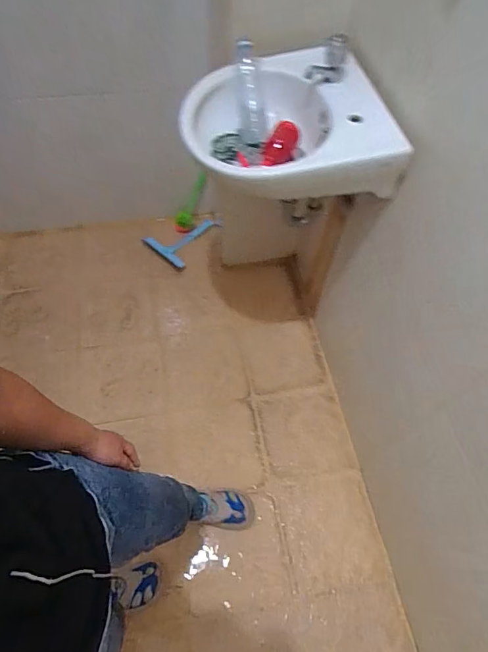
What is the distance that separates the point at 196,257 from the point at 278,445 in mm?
811

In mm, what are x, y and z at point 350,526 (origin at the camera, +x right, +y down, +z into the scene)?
(322, 603, 1263)

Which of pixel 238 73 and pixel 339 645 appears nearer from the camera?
pixel 238 73

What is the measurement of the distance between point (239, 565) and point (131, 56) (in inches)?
60.84

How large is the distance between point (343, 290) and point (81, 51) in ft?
3.710

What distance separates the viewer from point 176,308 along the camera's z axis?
160.8 centimetres

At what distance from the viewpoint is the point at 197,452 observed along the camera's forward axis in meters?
1.350

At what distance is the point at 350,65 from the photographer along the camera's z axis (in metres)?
0.899

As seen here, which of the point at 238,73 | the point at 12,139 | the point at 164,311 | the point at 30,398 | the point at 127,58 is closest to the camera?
the point at 30,398

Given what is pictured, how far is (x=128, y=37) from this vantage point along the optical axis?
4.037ft

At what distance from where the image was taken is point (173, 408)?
1409 mm

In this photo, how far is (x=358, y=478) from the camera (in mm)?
1311

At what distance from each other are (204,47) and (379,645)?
5.673 ft

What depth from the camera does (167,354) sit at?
4.917ft

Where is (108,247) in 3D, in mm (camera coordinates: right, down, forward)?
(-542, -315, 1683)

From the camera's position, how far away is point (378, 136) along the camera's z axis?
0.826m

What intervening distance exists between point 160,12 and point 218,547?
1.470 m

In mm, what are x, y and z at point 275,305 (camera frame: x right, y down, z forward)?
(124, -81, 1633)

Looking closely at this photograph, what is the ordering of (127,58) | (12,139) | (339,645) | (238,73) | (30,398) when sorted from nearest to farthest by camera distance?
(30,398) → (238,73) → (339,645) → (127,58) → (12,139)

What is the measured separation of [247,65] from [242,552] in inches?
49.89

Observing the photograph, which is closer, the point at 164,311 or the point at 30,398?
the point at 30,398

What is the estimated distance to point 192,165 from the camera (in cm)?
165.1

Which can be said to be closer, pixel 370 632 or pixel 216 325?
pixel 370 632
